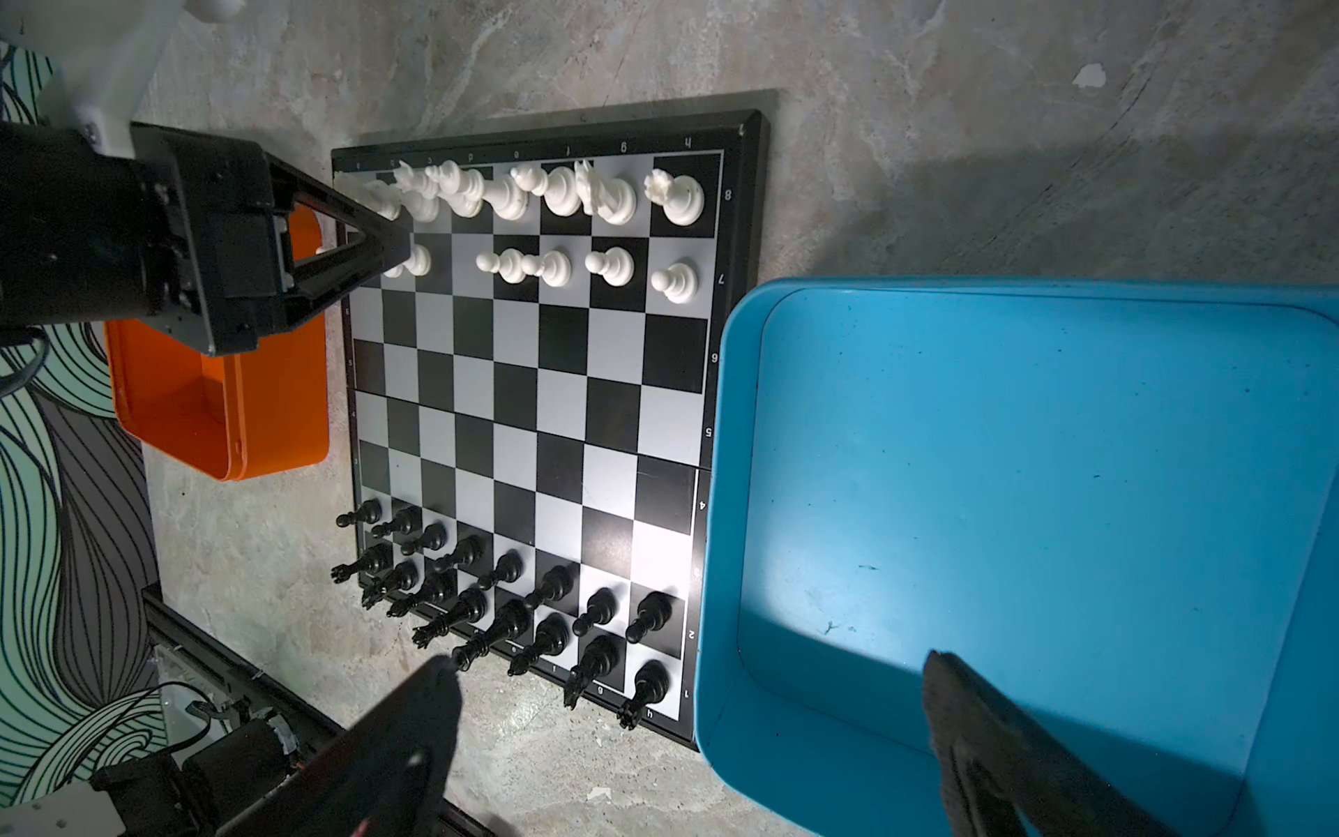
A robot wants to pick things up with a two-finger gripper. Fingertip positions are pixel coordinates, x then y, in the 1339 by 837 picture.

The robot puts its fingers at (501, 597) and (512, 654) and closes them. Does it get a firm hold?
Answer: Yes

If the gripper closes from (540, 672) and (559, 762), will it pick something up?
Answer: No

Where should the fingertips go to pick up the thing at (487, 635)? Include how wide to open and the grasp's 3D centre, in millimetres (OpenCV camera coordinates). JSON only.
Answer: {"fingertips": [[488, 597], [524, 654]], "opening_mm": 37, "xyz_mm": [-106, 116, 274]}

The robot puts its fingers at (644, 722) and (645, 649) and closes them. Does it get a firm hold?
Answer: Yes

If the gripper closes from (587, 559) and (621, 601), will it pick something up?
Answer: No

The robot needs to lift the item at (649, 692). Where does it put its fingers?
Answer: [[648, 656], [649, 720]]

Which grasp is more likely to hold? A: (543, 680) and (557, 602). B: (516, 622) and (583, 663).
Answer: A

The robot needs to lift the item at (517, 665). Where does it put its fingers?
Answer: [[541, 670], [554, 609]]

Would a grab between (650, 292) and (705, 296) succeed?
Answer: Yes

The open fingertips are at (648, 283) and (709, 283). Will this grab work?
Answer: Yes

